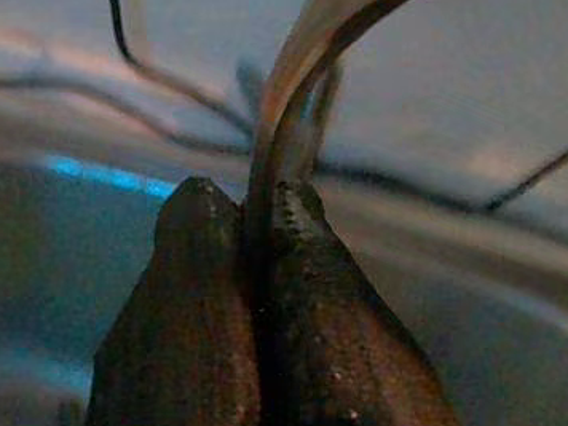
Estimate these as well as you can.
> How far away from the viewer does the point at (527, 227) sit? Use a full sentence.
Relative to the camera, the point at (527, 227) sits at a depth of 480 mm.
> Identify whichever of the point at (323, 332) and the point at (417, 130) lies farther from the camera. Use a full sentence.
Of the point at (323, 332) and the point at (417, 130), the more distant from the viewpoint is the point at (417, 130).
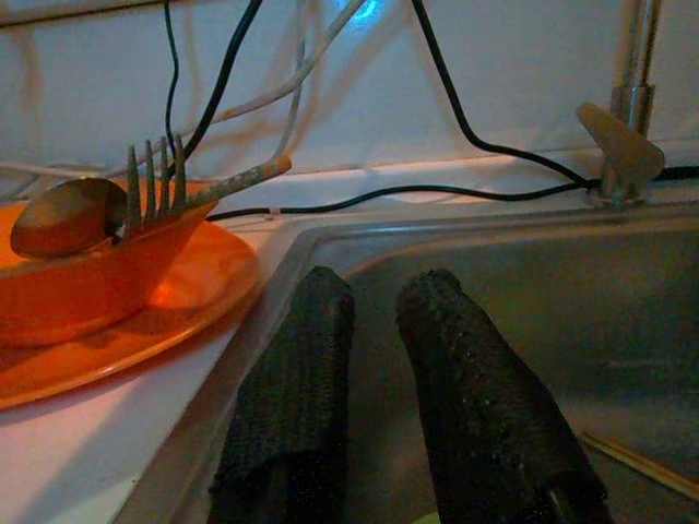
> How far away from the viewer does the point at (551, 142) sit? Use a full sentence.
Relative to the camera, the point at (551, 142) sits at a depth of 372 mm.
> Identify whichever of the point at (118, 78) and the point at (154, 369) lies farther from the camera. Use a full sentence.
Of the point at (118, 78) and the point at (154, 369), the more distant from the viewpoint is the point at (118, 78).
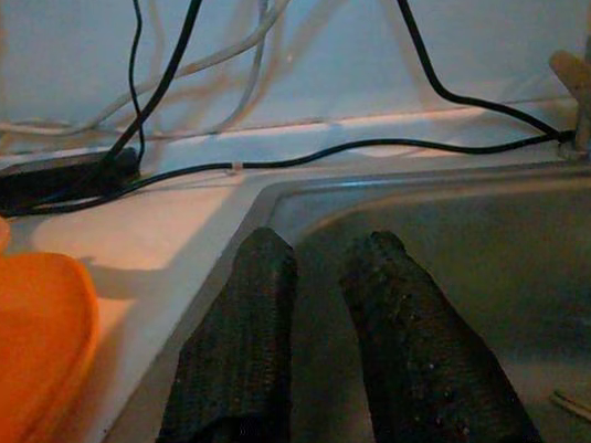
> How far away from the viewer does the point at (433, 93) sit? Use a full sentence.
Relative to the camera, the point at (433, 93) sits at a depth of 376 mm.
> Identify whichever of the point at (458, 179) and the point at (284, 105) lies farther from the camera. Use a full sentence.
Of the point at (458, 179) and the point at (284, 105), the more distant from the viewpoint is the point at (284, 105).
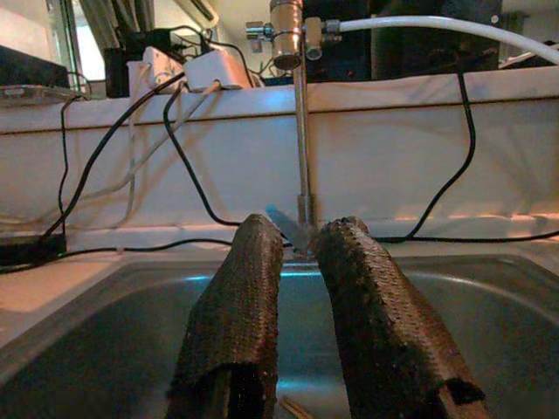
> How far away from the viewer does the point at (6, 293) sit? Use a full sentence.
Relative to the camera, the point at (6, 293) sits at a depth of 430 mm.
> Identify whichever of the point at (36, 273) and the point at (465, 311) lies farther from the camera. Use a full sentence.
Of the point at (36, 273) and the point at (465, 311), the more distant from the viewpoint is the point at (36, 273).
